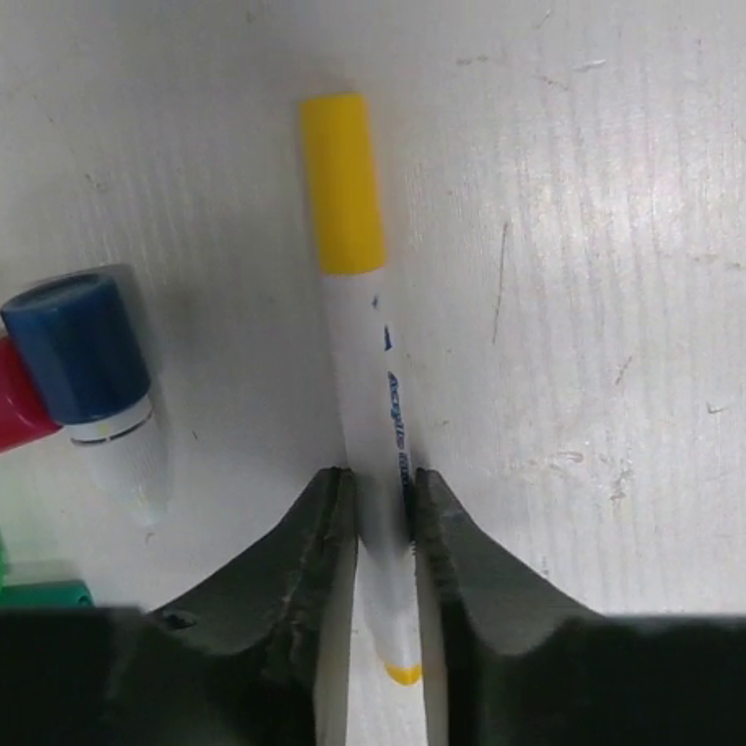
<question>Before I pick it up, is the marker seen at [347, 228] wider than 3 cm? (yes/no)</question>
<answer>No.</answer>
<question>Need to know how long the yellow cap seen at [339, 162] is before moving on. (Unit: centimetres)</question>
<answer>Roughly 3.1 cm.</answer>
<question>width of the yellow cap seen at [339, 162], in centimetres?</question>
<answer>Roughly 1.2 cm.</answer>
